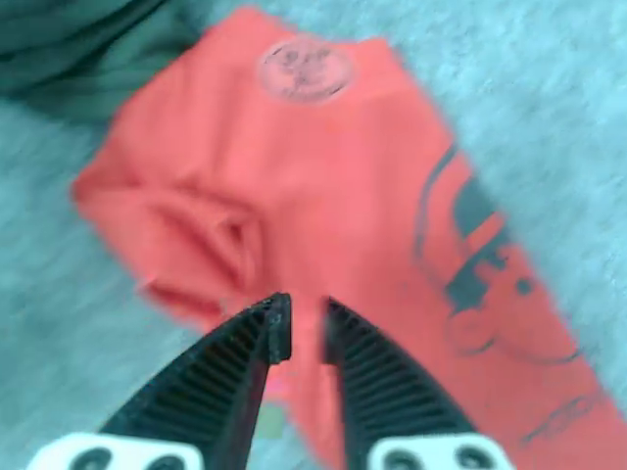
Q: Less than 400mm between the lens and the red shirt at pixel x=323, y=186?
A: yes
Q: Which has the larger distance to the camera, the spot at x=147, y=125 or the spot at x=164, y=340?
A: the spot at x=164, y=340
Q: How far is the spot at x=244, y=226 away from the spot at x=302, y=262?
A: 31mm
Q: From the camera, how far is the spot at x=490, y=305?
A: 226mm
